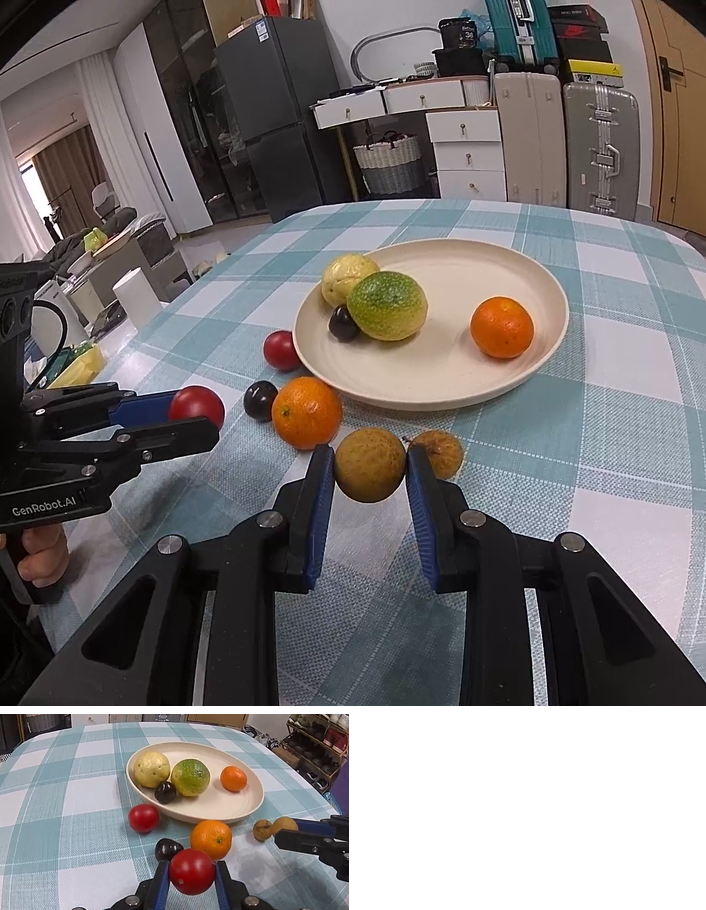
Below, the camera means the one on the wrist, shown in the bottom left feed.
Q: The checked tablecloth at 47,798 — depth?
A: The camera is 0.194 m from the checked tablecloth at 47,798.
Q: What's the grasp width for the pale yellow fruit at 151,769?
A: That'd be about 0.047 m.
Q: Give the depth of the pale yellow fruit at 151,769 relative to the camera.
A: Maybe 0.207 m.
Q: Estimate how far from the lens the dark plum at 168,849 is.
A: 0.158 m or so.
